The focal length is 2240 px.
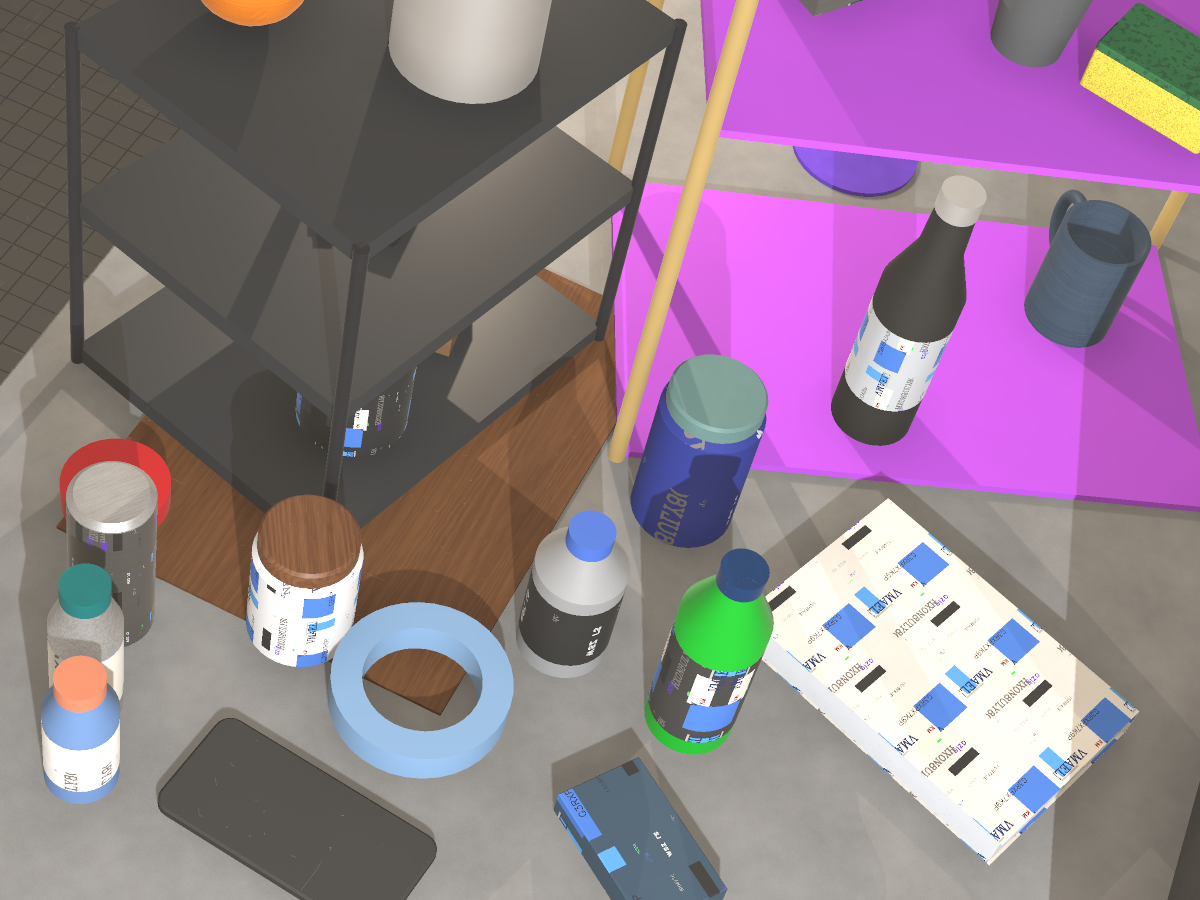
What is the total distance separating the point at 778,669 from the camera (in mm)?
1488

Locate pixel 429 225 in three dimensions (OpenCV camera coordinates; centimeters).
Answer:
(-11.1, -14.6, 146.2)

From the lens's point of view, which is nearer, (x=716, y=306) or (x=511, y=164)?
(x=511, y=164)

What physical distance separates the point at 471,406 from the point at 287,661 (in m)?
0.24

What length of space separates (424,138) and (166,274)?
20.7cm

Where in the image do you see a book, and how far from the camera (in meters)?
(940, 679), 1.474 meters

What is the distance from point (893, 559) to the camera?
60.18 inches

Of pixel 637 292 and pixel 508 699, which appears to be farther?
pixel 637 292

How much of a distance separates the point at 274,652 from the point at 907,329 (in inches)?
18.73

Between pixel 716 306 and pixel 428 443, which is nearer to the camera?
pixel 428 443

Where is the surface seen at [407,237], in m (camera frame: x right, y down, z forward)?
(-0.125, -0.138, 1.452)

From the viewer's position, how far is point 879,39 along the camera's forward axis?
140.8cm

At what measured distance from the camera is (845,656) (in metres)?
1.47

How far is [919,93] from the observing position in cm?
138.3

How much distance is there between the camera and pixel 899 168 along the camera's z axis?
1.81 metres

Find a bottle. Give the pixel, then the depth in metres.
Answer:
[711,656], 1.351 metres

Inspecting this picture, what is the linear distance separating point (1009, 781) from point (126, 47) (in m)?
0.71

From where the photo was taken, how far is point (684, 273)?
5.546 ft

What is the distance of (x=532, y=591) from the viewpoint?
1416 mm
